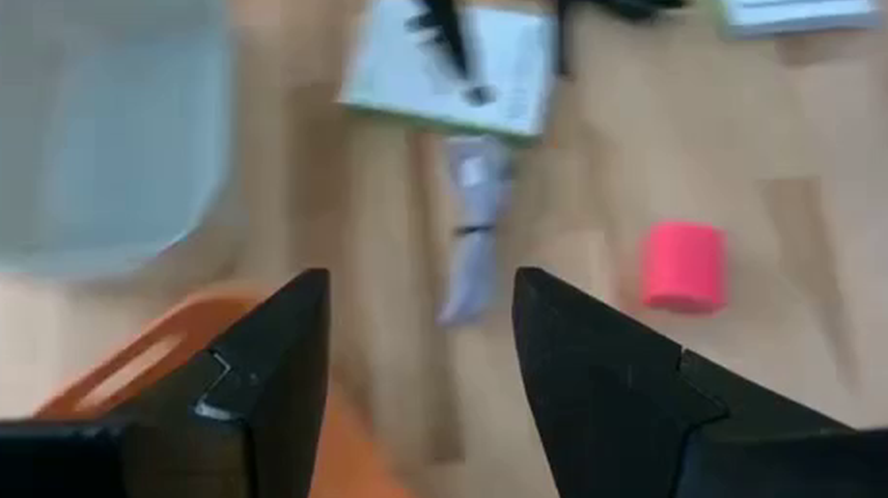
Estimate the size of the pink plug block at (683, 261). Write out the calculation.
True span ≈ 4.5 cm
Opposite edges: (683, 222), (683, 311)
Apparent span = 311 - 222 = 89 px
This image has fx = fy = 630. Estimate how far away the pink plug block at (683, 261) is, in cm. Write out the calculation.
Depth = focal length · true span / apparent span = 630 · 4.5 / 89 = 31.9 cm
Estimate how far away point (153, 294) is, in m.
0.359
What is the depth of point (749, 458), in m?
0.051
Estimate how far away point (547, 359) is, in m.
0.091
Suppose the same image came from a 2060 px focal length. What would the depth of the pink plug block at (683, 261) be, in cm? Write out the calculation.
Depth = focal length · true span / apparent span = 2060 · 4.5 / 89 = 104.2 cm
